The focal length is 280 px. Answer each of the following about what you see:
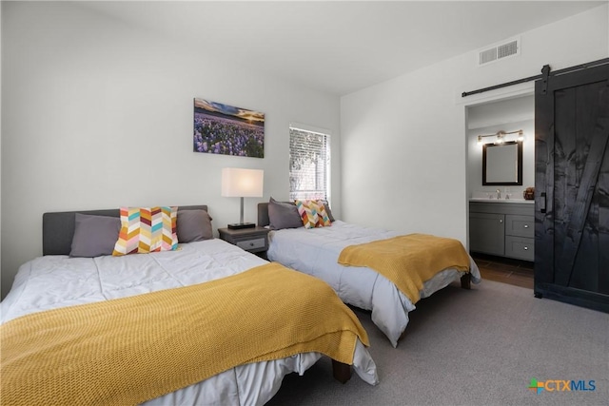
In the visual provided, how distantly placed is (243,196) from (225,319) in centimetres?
219

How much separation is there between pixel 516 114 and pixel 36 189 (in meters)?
6.22

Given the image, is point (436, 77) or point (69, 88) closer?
point (69, 88)

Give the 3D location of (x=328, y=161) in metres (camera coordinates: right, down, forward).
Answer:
(0.41, -0.72, 4.80)

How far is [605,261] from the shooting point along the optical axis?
2.50 metres

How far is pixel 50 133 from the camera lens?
2.40 meters

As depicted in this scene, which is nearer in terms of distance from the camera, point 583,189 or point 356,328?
point 356,328

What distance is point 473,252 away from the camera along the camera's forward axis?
4.68 metres

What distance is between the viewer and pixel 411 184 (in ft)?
13.2

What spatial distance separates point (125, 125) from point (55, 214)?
994 mm

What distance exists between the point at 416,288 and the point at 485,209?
3.16 meters

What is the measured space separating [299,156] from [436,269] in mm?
2645

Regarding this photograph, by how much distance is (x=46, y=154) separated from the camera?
7.84 ft

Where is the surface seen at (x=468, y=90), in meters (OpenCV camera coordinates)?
(2.01, -1.37, 3.44)

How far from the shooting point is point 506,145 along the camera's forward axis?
4883 millimetres

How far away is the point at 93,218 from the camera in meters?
2.36

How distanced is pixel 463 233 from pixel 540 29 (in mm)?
2305

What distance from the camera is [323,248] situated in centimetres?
267

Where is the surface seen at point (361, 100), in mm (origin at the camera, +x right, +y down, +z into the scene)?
(929, -1686, 4613)

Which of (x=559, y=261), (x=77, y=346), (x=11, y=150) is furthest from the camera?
(x=559, y=261)

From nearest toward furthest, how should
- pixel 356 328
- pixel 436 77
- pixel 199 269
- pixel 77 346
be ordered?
pixel 77 346
pixel 356 328
pixel 199 269
pixel 436 77

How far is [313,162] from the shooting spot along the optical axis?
15.2ft

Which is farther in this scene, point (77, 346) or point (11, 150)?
point (11, 150)
